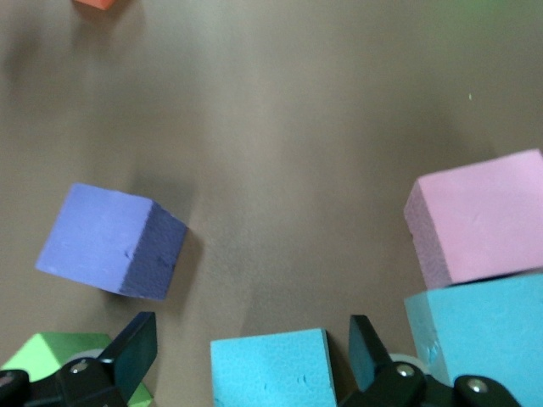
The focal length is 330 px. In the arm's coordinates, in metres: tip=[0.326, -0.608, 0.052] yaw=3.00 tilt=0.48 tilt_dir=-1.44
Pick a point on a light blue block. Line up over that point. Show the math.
Light blue block: pixel (271, 370)
Spot straight below the gripper: (253, 331)
Error right in the image ≈ 0.009 m
Error up in the image ≈ -0.018 m
Image right, in the arm's axes = (cos(yaw), sin(yaw)) = (cos(3.00), sin(3.00)) = (-0.990, 0.141)
Image up, in the arm's axes = (-sin(yaw), cos(yaw)) = (-0.141, -0.990)
Move = error right · image right + error up · image up = 0.009 · (-0.990, 0.141) + (-0.018) · (-0.141, -0.990) = (-0.006, 0.019) m
Target = tip + move = (0.326, -0.608) + (-0.006, 0.019) = (0.320, -0.589) m
Distance to move = √((-0.006)² + 0.019²) = 0.01992 m
Lined up already (within 0.02 m)? 0.01992 < 0.02, so yes
